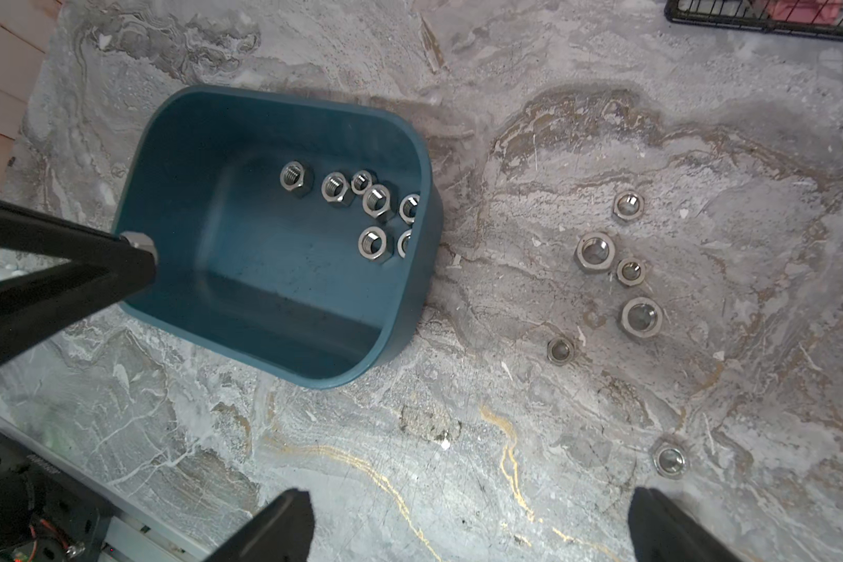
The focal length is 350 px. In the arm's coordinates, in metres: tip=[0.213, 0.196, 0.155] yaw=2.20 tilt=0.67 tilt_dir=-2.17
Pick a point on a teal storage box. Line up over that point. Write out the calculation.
Teal storage box: pixel (266, 287)
Where the gripper would land: (531, 424)
Error right in the picture ≈ -0.224 m
Error up in the picture ≈ 0.096 m
Picture right, in the arm's axes = (cos(yaw), sin(yaw)) = (cos(2.20), sin(2.20)) = (-0.589, 0.808)
Picture up, in the arm's axes = (-sin(yaw), cos(yaw)) = (-0.808, -0.589)
Move = error right × picture right + error up × picture up = -0.224 × (-0.589, 0.808) + 0.096 × (-0.808, -0.589) = (0.054, -0.238) m
New position = tip + move = (0.213, 0.196) + (0.054, -0.238) = (0.267, -0.042) m
Length of the move = √(0.054² + (-0.238)²) = 0.244 m
Lined up already (within 0.02 m)? 0.244 ≥ 0.02, so no
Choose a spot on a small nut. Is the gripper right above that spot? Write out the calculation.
Small nut: pixel (335, 189)
Where the gripper would land: (531, 424)
Error right in the picture ≈ -0.161 m
Error up in the picture ≈ 0.172 m
Picture right, in the arm's axes = (cos(yaw), sin(yaw)) = (cos(2.20), sin(2.20)) = (-0.589, 0.808)
Picture up, in the arm's axes = (-sin(yaw), cos(yaw)) = (-0.808, -0.589)
Move = error right × picture right + error up × picture up = -0.161 × (-0.589, 0.808) + 0.172 × (-0.808, -0.589) = (-0.044, -0.231) m
New position = tip + move = (0.213, 0.196) + (-0.044, -0.231) = (0.169, -0.035) m
Length of the move = √((-0.044)² + (-0.231)²) = 0.235 m
Lined up (within 0.02 m)? 0.235 ≥ 0.02, so no
